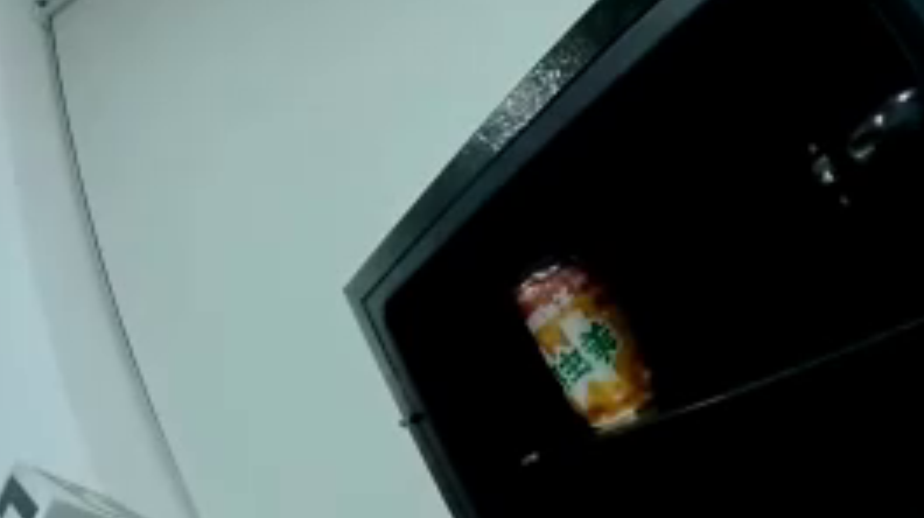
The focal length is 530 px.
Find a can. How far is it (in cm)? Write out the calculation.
Position in the image: (586, 344)
Opposite edges: (548, 267), (626, 424)
Span in pixels = √((626 − 548)² + (424 − 267)²) = 175 px
Real span ≈ 10.9 cm
Distance = focal length × real span / span in pixels = 530 × 10.9 / 175 = 33.0 cm
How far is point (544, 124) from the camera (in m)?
0.211
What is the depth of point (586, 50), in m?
0.188
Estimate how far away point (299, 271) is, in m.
1.022
